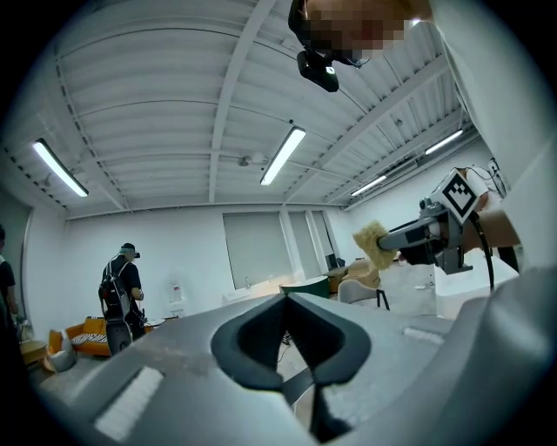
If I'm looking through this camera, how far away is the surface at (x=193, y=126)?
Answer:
~111.5 centimeters
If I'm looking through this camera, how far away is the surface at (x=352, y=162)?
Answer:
~254.5 centimeters
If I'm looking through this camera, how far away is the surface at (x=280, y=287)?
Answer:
~261.7 centimeters
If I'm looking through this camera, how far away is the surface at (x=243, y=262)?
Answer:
~276.0 centimeters
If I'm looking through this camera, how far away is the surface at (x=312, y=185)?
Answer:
~320.1 centimeters
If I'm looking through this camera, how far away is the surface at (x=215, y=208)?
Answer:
~272.8 centimeters
